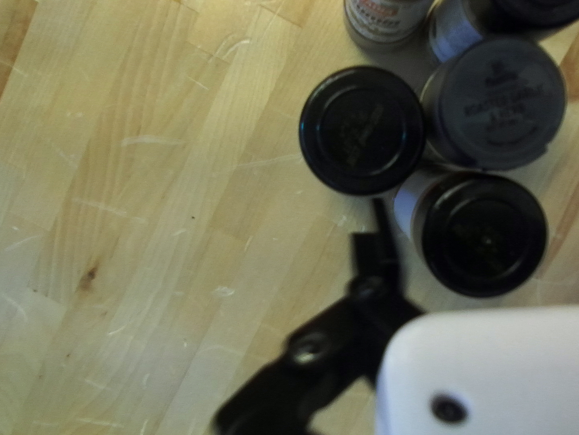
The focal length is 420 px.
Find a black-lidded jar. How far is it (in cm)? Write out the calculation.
Location: (493, 100)
Endpoints: (424, 110), (565, 97)
Apparent span = sqrt((565 - 424)^2 + (110 - 97)^2) = 142 px
Physical span ≈ 4.5 cm
Distance = focal length * physical span / apparent span = 420 * 4.5 / 142 = 13.3 cm
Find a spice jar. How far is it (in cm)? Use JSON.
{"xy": [384, 21], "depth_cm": 18.9}
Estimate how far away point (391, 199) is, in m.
0.253
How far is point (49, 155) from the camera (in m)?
0.254
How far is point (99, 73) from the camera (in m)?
0.247
